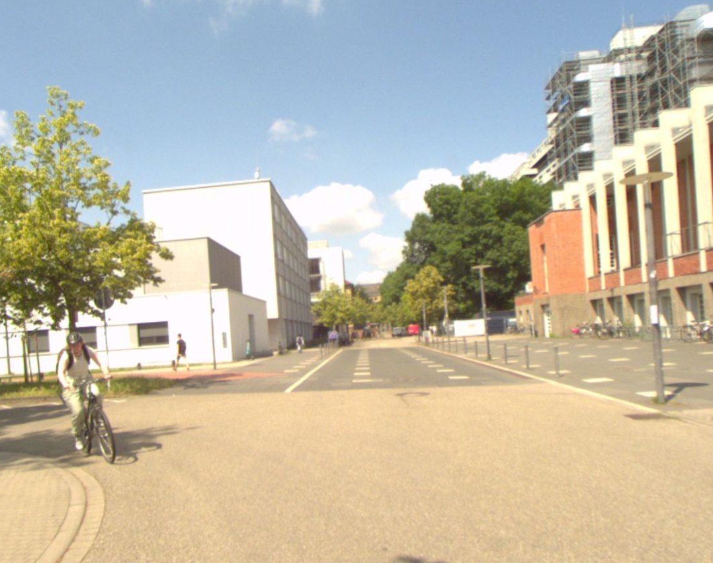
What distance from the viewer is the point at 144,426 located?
35.7ft

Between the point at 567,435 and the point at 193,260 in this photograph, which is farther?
the point at 193,260

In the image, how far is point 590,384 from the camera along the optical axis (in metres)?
14.5

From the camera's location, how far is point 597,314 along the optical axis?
43.8 m

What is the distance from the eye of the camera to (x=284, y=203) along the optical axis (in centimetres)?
6519

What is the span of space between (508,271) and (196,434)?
65119 millimetres

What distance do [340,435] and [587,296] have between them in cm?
3856

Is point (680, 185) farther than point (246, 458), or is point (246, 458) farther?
point (680, 185)

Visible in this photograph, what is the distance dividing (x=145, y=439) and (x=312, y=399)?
458 centimetres

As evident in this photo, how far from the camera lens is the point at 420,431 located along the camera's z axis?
914cm

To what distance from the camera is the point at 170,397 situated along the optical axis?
15630 millimetres

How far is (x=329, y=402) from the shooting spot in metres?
13.1

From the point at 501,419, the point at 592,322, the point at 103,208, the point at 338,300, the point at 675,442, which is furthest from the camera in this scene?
the point at 338,300

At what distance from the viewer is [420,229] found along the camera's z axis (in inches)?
3155

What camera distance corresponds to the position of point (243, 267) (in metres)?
48.8

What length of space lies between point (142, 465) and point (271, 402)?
6148 millimetres

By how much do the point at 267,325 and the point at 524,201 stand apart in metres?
41.0

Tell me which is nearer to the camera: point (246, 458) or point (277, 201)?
point (246, 458)

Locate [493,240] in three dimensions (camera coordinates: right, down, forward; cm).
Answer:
(1536, -451, 7313)

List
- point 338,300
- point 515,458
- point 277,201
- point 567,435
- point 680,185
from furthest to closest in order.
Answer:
point 277,201
point 338,300
point 680,185
point 567,435
point 515,458

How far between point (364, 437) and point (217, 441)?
2.26 metres

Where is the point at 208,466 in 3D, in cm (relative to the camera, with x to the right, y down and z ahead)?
(-191, 235, 729)

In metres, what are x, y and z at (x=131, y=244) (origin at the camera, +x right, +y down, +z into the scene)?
(-6.36, -1.02, 16.38)
